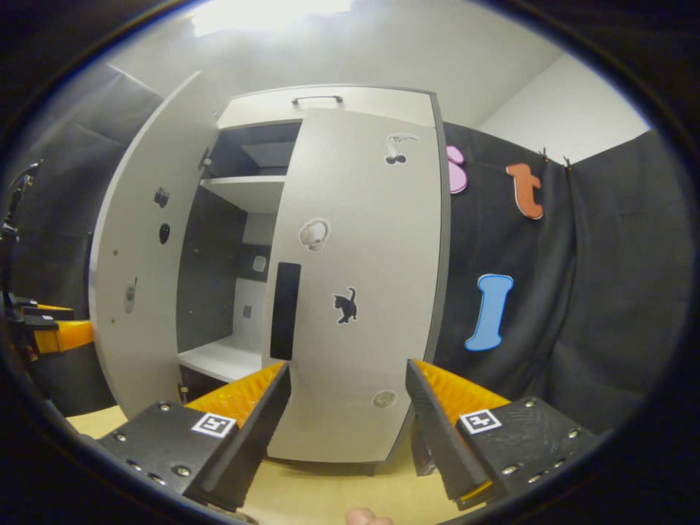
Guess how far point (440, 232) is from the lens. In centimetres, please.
35.7 cm.
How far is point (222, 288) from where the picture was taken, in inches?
22.2 in.
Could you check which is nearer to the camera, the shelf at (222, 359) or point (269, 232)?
The shelf at (222, 359).
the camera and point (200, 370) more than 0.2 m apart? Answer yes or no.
Yes.
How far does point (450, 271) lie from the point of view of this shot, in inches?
28.4 in.
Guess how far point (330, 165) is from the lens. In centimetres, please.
34.1 cm.
